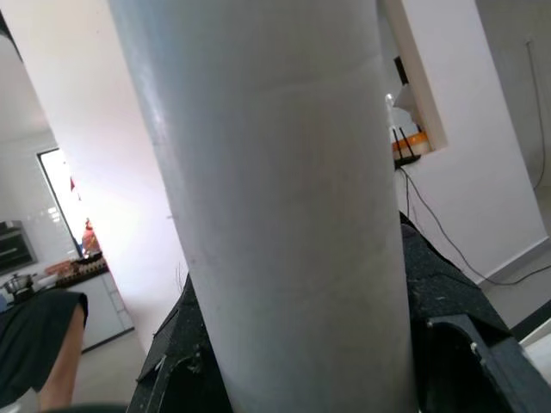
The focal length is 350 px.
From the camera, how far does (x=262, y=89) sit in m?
0.053

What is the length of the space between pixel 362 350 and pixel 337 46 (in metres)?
0.047

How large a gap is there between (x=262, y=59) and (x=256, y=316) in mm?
39

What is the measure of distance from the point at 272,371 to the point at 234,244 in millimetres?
21

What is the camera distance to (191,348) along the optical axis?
0.059m

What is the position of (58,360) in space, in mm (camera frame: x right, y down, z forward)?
(-629, 460, 1002)

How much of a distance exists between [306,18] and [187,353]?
0.056m

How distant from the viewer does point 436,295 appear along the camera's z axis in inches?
2.39

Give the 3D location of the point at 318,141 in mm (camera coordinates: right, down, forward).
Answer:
(7, -9, 55)

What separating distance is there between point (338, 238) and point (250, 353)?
0.90 inches

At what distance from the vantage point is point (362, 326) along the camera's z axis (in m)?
0.053

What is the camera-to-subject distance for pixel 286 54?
0.053m

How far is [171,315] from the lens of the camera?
6.8cm

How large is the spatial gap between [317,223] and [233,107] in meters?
0.022

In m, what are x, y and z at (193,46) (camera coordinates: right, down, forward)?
(-0.013, -0.023, 0.053)

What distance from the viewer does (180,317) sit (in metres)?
0.065

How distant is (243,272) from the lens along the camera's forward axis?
0.053 metres

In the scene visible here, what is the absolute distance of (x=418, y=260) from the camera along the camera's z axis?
6.8 cm
